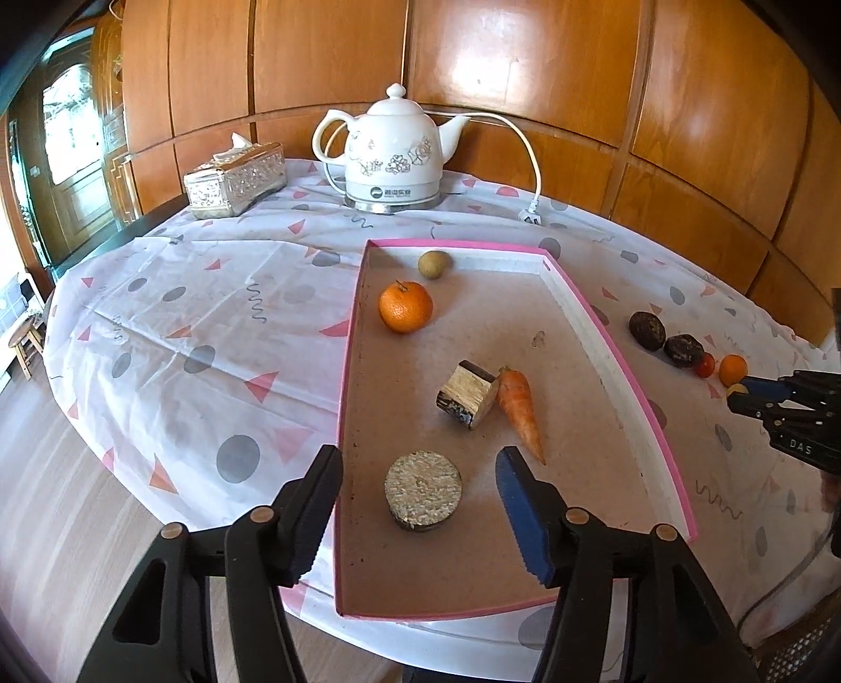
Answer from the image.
> Do you know how wide the round cut slice is? Answer in a sentence.
A gripper closing on the round cut slice needs an opening of about 3.5 cm.
> In this picture, how far from the camera is the round cut slice? Answer in a sentence.
The depth of the round cut slice is 13.7 cm.
